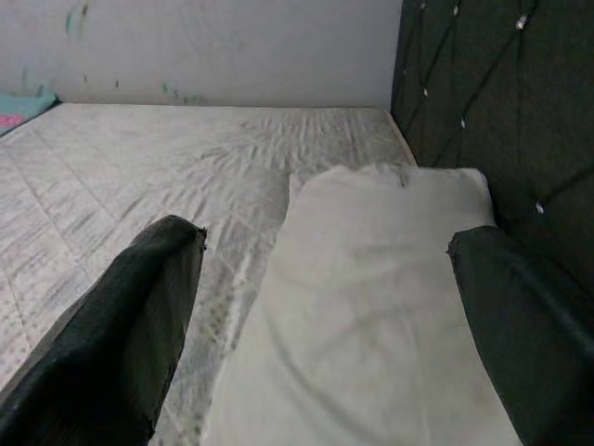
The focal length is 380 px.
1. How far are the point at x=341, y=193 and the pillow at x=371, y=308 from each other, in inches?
Around 9.5 inches, point to point.
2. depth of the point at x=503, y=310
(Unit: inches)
The depth is 3.2 inches.
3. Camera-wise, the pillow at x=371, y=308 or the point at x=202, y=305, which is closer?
The pillow at x=371, y=308 is nearer the lens.
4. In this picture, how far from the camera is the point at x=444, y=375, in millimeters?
The camera is 272 millimeters from the point at x=444, y=375.
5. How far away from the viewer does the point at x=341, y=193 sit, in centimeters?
54.0 centimeters, roughly.
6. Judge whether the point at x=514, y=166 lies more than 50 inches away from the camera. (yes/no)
No
